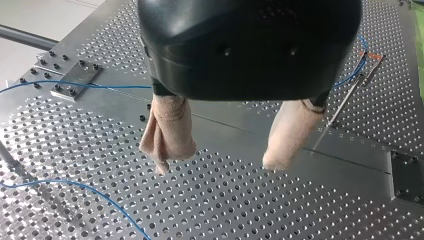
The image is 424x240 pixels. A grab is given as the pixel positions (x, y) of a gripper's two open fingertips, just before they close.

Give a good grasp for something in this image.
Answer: [[343, 60], [386, 82]]

